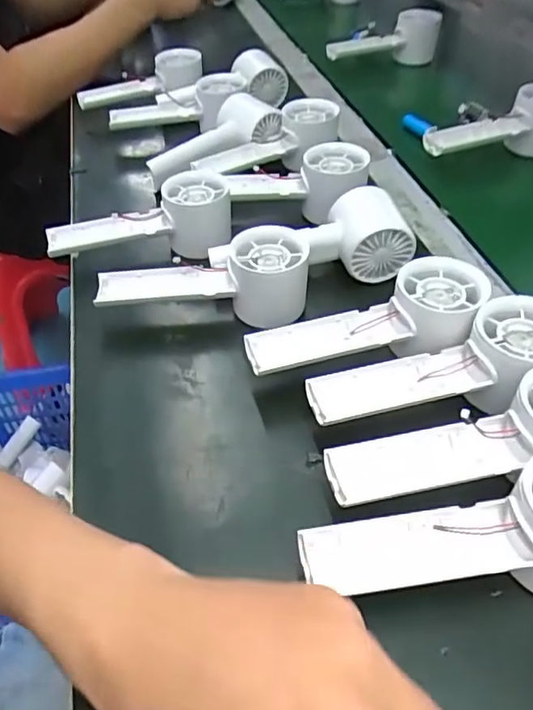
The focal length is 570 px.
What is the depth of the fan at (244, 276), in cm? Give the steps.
Edge pixels: (98, 275), (306, 301)
Actual span ≈ 15.7 cm
Span in pixels = √((306 - 98)² + (301 - 275)²) = 210 px
Depth = focal length · actual span / span in pixels = 570 · 15.7 / 210 = 42.6 cm
